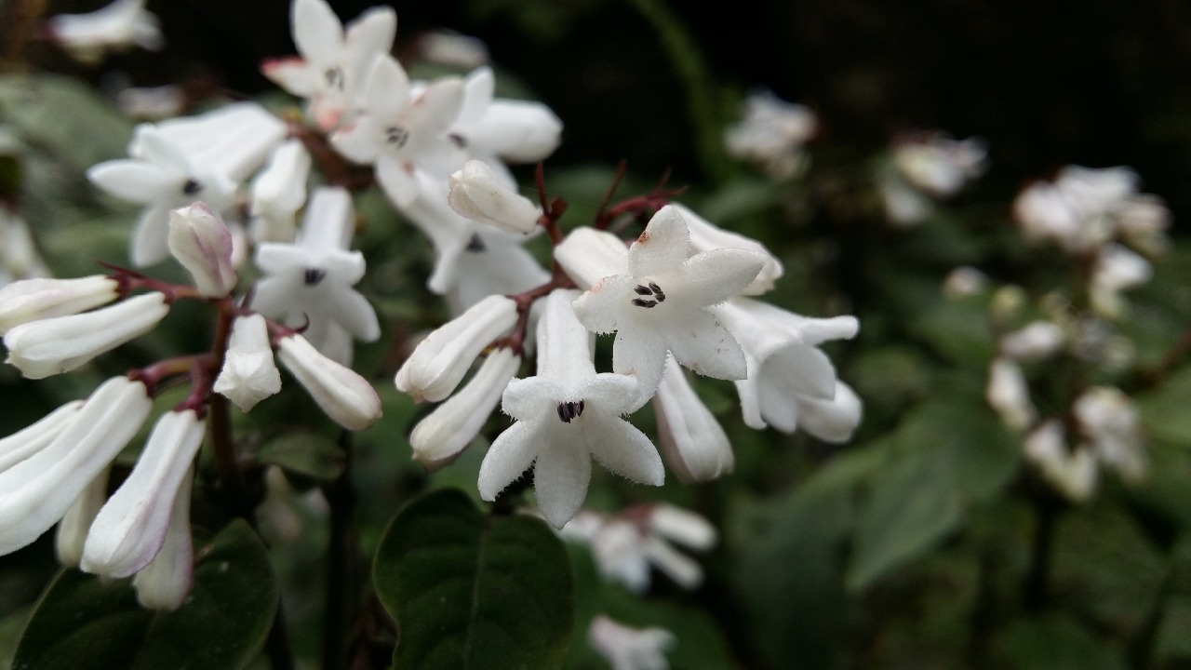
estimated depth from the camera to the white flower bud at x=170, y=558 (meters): 0.075
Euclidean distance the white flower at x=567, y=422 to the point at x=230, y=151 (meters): 0.040
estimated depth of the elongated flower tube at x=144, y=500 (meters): 0.073
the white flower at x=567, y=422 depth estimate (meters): 0.077
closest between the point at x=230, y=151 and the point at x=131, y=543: point at x=131, y=543
